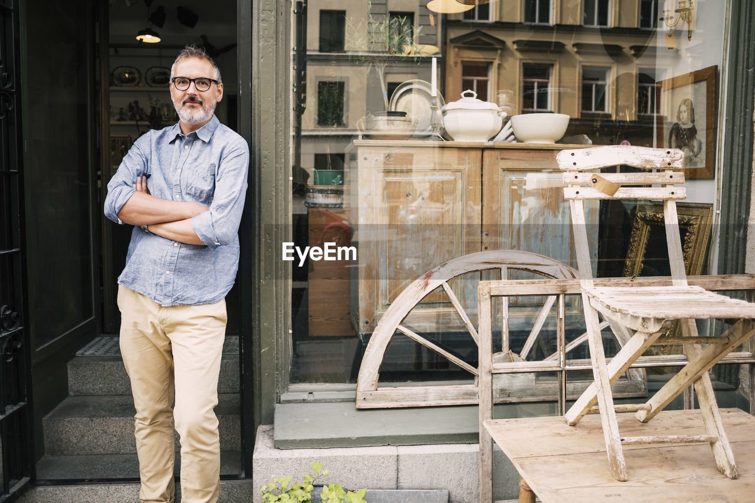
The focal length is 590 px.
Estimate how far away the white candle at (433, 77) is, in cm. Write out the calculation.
Opposite edges: (433, 56), (434, 97)
True size ≈ 24.5 cm
Size in the image = √((434 - 433)² + (97 - 56)²) = 41 px
Distance = focal length · true size / size in the image = 590 · 24.5 / 41 = 352.6 cm
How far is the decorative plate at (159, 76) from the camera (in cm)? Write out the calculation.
Opposite edges: (145, 76), (169, 76)
True size ≈ 26.0 cm
Size in the image = 169 - 145 = 24 px
Distance = focal length · true size / size in the image = 590 · 26.0 / 24 = 639.2 cm
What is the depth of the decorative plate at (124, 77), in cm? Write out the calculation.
Opposite edges: (111, 76), (140, 76)
True size ≈ 30.4 cm
Size in the image = 140 - 111 = 29 px
Distance = focal length · true size / size in the image = 590 · 30.4 / 29 = 618.5 cm
